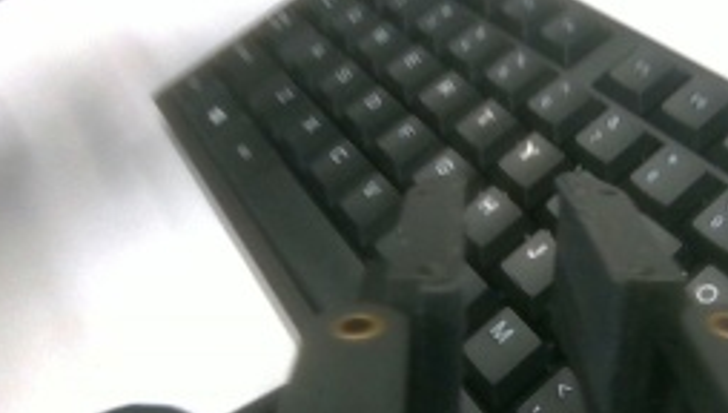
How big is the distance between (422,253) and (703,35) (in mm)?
162

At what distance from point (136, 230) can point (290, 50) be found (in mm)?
82

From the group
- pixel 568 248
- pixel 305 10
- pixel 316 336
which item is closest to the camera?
pixel 316 336

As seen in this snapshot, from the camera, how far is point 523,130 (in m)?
0.167

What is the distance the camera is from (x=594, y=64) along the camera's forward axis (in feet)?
0.563

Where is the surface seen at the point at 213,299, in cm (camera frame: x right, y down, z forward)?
(-4.5, 2.8, 19.9)

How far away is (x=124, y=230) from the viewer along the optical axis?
0.230m

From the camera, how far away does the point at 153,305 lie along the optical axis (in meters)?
0.206

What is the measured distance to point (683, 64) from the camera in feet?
0.518

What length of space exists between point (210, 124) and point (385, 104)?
6.4 centimetres

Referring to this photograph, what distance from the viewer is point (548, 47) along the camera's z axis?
180mm

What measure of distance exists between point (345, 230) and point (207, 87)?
89mm

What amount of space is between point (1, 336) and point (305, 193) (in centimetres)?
11.5

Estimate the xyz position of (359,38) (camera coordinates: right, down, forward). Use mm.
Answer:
(-1, -58, 215)

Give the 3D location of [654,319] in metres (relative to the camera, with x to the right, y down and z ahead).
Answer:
(0.035, 0.014, 0.071)

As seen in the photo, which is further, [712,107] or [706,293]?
[712,107]

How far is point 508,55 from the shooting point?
18.2 centimetres

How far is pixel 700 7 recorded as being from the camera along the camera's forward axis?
0.195 meters

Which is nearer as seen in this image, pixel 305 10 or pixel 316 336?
pixel 316 336

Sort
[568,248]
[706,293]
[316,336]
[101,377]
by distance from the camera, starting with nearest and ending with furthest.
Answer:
[316,336] < [568,248] < [706,293] < [101,377]

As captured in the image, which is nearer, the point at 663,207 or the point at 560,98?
the point at 663,207

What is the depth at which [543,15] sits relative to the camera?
0.187 meters

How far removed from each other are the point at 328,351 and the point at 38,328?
0.599ft
